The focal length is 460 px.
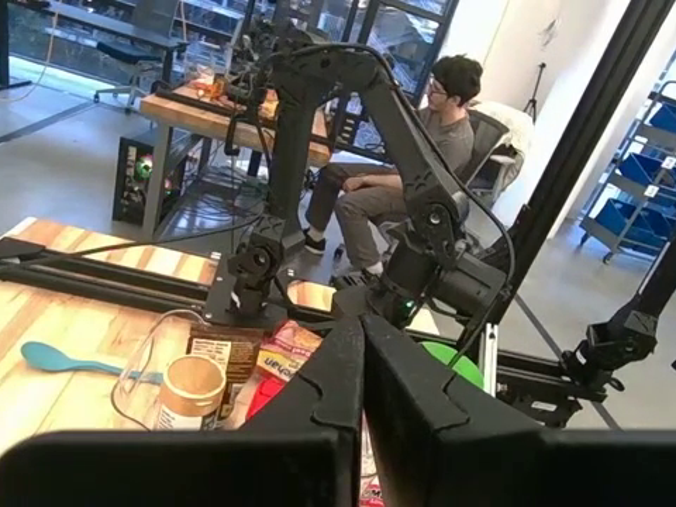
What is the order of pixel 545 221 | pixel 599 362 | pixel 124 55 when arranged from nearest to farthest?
pixel 545 221 → pixel 599 362 → pixel 124 55

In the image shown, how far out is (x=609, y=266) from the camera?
14.255ft

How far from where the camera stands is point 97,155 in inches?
123.59

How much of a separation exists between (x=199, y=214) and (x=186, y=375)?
2.147 meters

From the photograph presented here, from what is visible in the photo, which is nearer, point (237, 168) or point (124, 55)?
point (237, 168)

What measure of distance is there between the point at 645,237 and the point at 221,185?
3812 millimetres

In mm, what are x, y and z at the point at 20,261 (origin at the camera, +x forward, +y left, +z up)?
(642, 461, -11)

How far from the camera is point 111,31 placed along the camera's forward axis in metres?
3.508

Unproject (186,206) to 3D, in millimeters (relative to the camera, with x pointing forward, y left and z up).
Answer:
(2508, 842, 262)

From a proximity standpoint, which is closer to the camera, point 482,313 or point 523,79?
point 482,313

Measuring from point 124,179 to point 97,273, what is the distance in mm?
1896

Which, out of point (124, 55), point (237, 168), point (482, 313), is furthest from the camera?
point (124, 55)

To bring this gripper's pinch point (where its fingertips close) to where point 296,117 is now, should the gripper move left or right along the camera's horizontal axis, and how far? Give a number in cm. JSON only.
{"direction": "left", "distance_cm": 5.9}

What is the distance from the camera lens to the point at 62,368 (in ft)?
1.703

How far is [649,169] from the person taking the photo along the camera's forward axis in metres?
4.010

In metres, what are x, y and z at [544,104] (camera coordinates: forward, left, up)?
(3.696, -1.650, 1.190)

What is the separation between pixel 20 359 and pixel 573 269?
13.813ft

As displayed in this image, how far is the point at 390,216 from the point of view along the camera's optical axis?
85.51 inches

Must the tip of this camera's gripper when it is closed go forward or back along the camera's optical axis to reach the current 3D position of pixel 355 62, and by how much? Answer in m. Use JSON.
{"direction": "forward", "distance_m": 0.407}

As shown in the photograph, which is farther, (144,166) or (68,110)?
(68,110)

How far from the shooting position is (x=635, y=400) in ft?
8.144

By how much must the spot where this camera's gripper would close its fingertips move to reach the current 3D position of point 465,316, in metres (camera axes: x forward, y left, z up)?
(0.468, -0.153, -0.059)

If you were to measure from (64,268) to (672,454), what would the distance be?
770mm

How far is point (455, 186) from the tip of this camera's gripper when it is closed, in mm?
457

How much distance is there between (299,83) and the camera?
0.541m

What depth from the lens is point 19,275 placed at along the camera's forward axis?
624 millimetres

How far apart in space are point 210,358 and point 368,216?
178.2 centimetres
